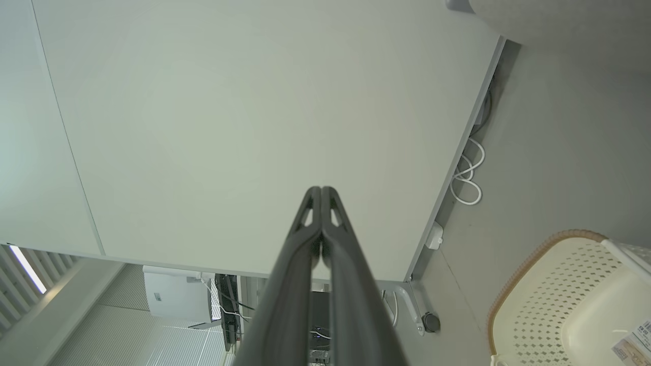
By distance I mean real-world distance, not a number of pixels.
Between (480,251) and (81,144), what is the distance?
1200 mm

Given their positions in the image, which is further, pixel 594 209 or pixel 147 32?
pixel 147 32

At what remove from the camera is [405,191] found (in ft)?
2.629

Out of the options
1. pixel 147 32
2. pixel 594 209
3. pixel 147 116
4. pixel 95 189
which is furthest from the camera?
pixel 95 189

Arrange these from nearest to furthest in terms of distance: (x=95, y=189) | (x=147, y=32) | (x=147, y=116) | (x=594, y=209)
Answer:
(x=594, y=209) < (x=147, y=32) < (x=147, y=116) < (x=95, y=189)

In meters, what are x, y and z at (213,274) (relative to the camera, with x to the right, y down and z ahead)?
(-0.478, 0.400, 1.064)

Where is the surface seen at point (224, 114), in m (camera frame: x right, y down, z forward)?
(-0.274, -0.184, 0.674)

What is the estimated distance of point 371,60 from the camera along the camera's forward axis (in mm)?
619

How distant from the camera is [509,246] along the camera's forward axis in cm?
60.2

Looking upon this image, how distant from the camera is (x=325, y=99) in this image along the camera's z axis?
26.07 inches

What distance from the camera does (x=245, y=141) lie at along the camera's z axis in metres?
0.714

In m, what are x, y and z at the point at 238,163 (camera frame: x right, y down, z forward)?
(-0.258, -0.053, 0.746)

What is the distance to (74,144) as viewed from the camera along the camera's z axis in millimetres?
703

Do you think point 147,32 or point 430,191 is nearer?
point 147,32

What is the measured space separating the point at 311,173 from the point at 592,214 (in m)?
0.631

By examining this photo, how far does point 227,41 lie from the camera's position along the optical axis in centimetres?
59.2

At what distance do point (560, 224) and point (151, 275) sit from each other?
1369mm

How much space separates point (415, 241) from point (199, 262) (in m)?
0.811

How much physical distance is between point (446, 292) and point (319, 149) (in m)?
0.649

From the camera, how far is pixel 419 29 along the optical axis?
0.588 m

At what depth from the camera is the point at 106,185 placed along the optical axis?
2.533ft

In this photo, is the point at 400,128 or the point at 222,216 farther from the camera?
the point at 222,216

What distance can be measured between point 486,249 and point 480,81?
45.8cm
